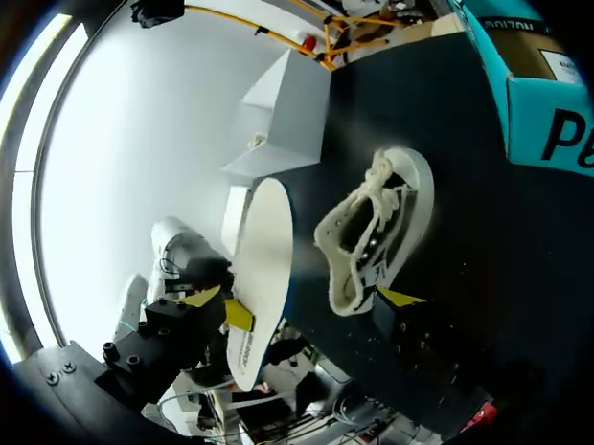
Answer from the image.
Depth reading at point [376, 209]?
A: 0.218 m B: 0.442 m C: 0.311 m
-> A
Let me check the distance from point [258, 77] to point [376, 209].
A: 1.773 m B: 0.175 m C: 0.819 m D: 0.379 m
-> A
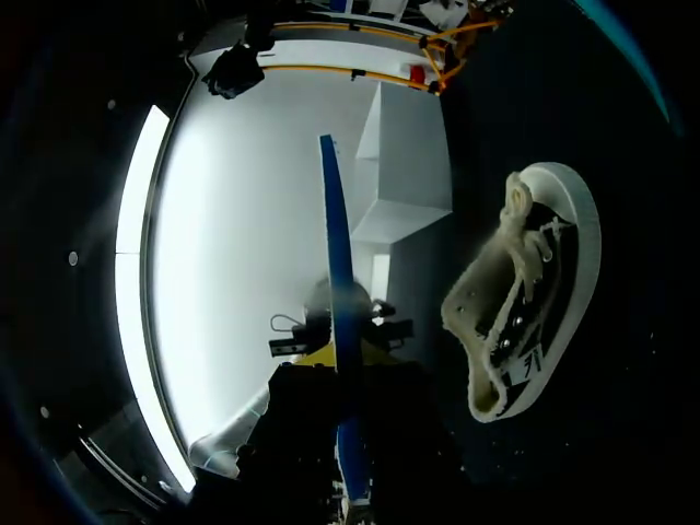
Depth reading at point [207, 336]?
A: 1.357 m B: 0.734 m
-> A
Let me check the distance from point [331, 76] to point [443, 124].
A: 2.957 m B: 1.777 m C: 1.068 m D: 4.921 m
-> B
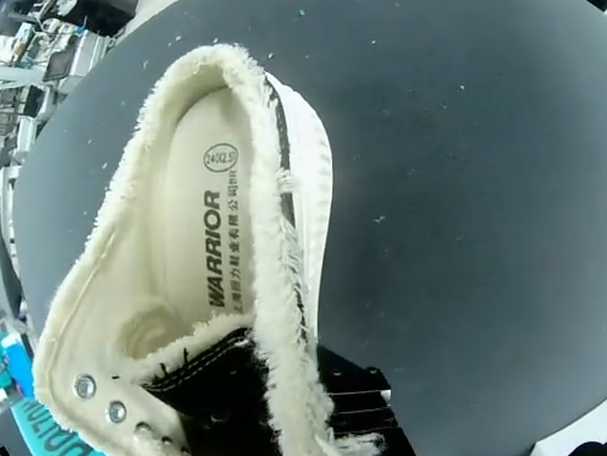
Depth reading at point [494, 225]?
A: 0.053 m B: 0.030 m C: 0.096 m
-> C
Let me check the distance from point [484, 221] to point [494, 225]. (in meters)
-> 0.006 m.
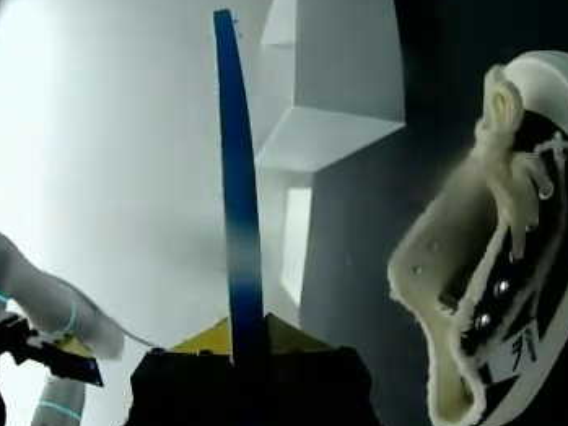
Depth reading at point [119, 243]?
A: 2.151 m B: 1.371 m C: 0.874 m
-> B
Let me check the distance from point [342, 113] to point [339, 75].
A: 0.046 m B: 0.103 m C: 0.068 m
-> A
